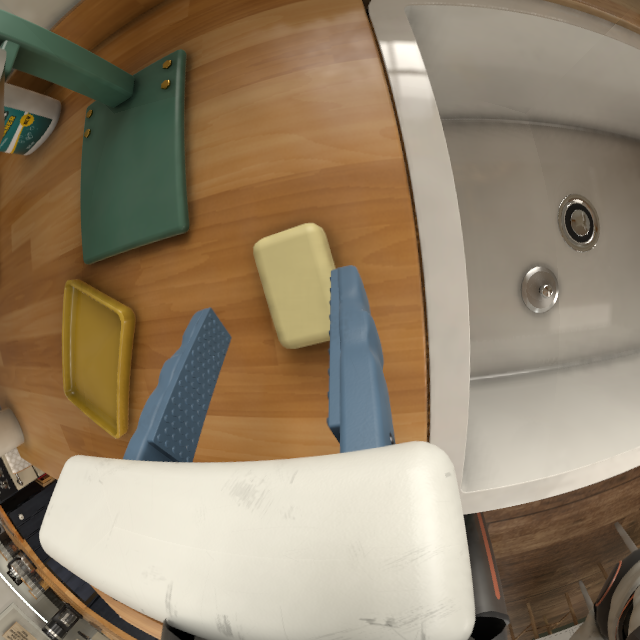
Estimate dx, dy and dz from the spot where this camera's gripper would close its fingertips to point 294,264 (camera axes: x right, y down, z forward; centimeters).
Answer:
(-2.2, -1.8, 3.2)

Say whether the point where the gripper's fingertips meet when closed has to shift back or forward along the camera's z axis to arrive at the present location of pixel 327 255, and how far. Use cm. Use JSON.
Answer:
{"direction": "forward", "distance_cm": 3.3}

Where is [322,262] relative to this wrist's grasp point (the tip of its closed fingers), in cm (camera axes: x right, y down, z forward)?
(-0.6, -1.8, 3.0)

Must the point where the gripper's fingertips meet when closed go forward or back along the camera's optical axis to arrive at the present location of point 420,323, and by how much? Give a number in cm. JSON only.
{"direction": "forward", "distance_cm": 4.9}

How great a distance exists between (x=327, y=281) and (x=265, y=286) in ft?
0.121

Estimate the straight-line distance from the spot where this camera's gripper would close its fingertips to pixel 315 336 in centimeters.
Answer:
4.6

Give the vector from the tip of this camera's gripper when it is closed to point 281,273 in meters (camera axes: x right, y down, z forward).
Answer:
(-0.029, -0.013, 0.035)

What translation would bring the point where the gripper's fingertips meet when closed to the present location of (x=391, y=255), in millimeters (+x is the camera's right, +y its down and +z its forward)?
(36, -26, 45)

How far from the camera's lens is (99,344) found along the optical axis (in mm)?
240

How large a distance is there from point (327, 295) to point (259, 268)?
0.143 feet

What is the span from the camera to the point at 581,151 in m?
0.302

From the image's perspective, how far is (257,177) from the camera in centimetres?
18.8

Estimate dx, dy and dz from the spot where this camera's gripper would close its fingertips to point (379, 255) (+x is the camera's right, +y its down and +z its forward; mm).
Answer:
(29, -26, 46)

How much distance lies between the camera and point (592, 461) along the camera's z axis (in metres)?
0.176

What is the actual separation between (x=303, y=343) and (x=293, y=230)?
0.215 ft

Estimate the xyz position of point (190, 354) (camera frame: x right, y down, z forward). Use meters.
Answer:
(-0.055, 0.015, 0.120)

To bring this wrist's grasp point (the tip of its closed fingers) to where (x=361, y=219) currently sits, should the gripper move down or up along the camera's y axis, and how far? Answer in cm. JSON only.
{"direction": "up", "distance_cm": 4.9}

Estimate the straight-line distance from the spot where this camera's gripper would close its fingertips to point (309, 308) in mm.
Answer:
38

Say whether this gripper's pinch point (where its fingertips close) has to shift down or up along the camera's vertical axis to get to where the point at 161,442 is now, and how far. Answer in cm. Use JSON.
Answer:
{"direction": "down", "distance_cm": 5.6}

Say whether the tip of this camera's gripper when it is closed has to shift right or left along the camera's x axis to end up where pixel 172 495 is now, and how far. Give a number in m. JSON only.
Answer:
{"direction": "left", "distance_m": 0.041}
